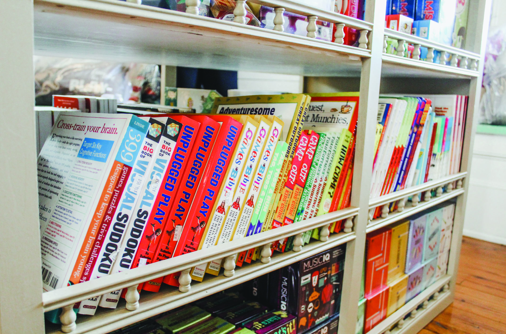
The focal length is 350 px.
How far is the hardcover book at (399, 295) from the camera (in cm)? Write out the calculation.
Endpoints: (406, 274), (387, 315)
Actual size ≈ 16.6 cm
Apparent size = √((406 - 387)² + (315 - 274)²) = 45 px
Distance from the camera = focal length · actual size / apparent size = 350 · 16.6 / 45 = 129.1 cm
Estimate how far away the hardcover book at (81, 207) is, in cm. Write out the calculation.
Endpoints: (127, 114), (45, 291)
Actual size ≈ 30.3 cm
Apparent size = √((127 - 45)² + (291 - 114)²) = 195 px
Distance from the camera = focal length · actual size / apparent size = 350 · 30.3 / 195 = 54.4 cm
